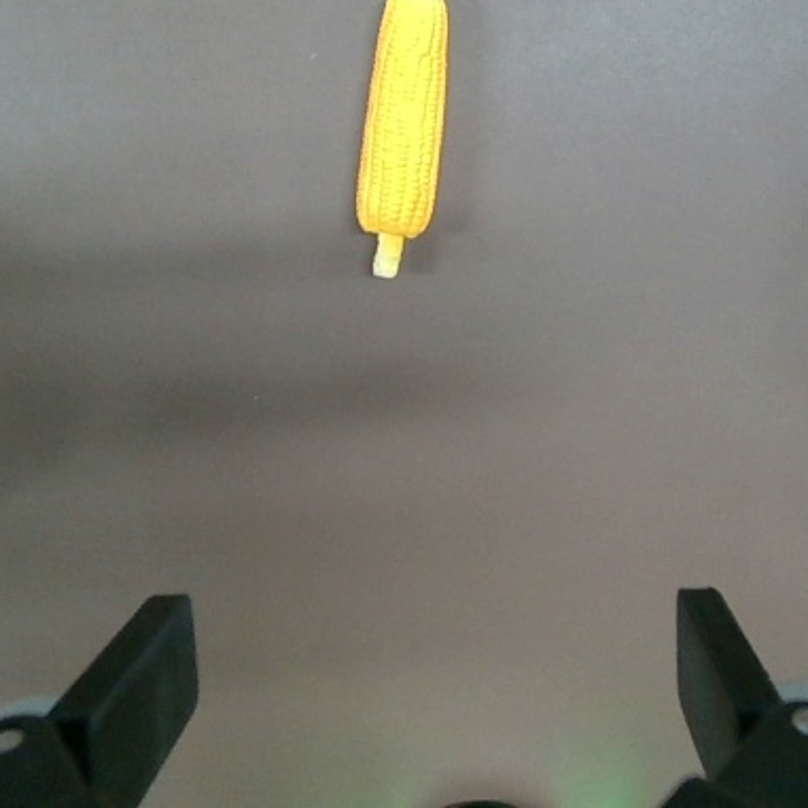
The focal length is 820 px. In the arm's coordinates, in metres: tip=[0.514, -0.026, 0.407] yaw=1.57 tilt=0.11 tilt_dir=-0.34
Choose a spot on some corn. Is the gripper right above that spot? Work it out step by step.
Corn: at (406, 117)
Spot straight below the gripper: (492, 261)
Gap right in the image ≈ -0.050 m
Gap up in the image ≈ 0.096 m
Image right, in the arm's axes = (cos(yaw), sin(yaw)) = (cos(1.57), sin(1.57)) = (0.001, 1.000)
Image up, in the arm's axes = (-sin(yaw), cos(yaw)) = (-1.000, 0.001)
Move = gap right × image right + gap up × image up = -0.050 × (0.001, 1.000) + 0.096 × (-1.000, 0.001) = (-0.096, -0.050) m
Target = tip + move = (0.514, -0.026) + (-0.096, -0.050) = (0.418, -0.076) m
Distance to move = √((-0.096)² + (-0.050)²) = 0.108 m
Lined up (within 0.02 m)? 0.108 ≥ 0.02, so no
